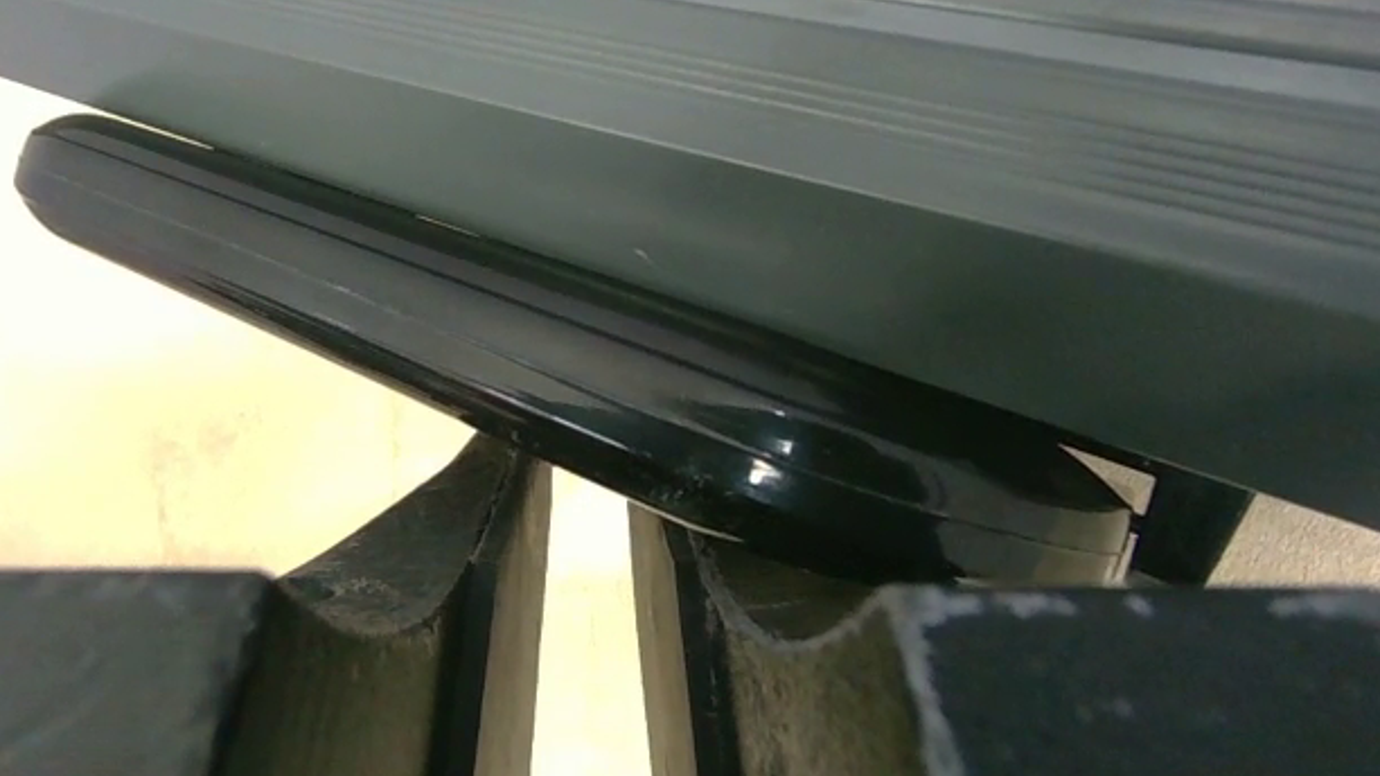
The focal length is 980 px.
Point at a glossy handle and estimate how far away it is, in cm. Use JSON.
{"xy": [564, 348], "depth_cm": 7.3}
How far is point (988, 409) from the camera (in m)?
0.07
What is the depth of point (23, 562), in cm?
30.2
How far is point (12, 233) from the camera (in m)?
0.31
